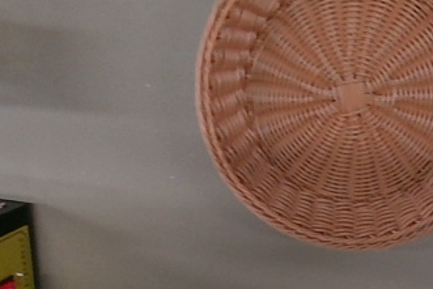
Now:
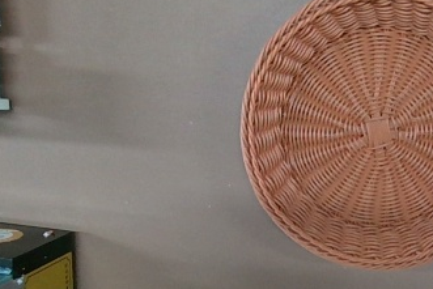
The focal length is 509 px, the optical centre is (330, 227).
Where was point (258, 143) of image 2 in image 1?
[216, 108]
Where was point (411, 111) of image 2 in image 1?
[388, 73]
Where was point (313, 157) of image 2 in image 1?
[280, 124]
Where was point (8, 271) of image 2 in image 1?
out of view
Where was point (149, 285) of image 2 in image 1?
[112, 261]
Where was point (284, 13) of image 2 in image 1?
out of view
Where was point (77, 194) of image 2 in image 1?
[31, 163]
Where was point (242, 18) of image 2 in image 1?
out of view
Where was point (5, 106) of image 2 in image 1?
out of view
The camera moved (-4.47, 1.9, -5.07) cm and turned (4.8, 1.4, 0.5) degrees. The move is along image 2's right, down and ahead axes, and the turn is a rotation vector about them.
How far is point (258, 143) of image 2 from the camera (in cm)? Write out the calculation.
In image 1: (216, 108)
Lens distortion: small
With the camera's turn undone = (216, 108) rotated by (-4.8, -1.4, -0.5) degrees = (204, 153)
Disparity in x = 204 - 258 = -54 px
Pixels from centre = 204 - 330 = -126 px
Depth = (focal length · move right - pixels from centre · move ahead) / disparity = (509 · (-4.47) - (-126) · (-5.07)) / (-54) = (-2275.23 - 638.82) / (-54) = -2914.05 / (-54) = 54.0 cm
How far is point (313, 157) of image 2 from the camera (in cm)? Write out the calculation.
In image 1: (280, 124)
Lens distortion: small
With the camera's turn undone = (280, 124) rotated by (-4.8, -1.4, -0.5) degrees = (267, 168)
Disparity in x = 267 - 313 = -46 px
Pixels from centre = 267 - 330 = -63 px
Depth = (focal length · move right - pixels from centre · move ahead) / disparity = (509 · (-4.47) - (-63) · (-5.07)) / (-46) = (-2275.23 - 319.41) / (-46) = -2594.64 / (-46) = 56.4 cm
